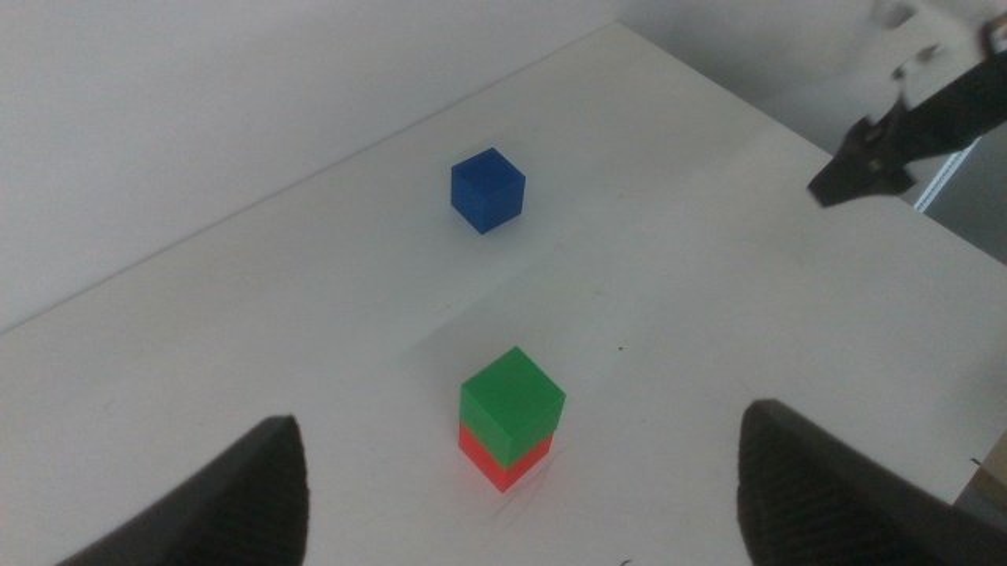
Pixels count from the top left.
Find the true width of the blue cube @ column 486, row 187.
Roughly 75 mm.
What's the distance between the green cube @ column 515, row 392 and the red cube @ column 482, row 458?
Roughly 79 mm.
Looking at this photo, is the blue cube @ column 486, row 187 or the green cube @ column 515, row 392 farther from where the picture was taken?
The blue cube.
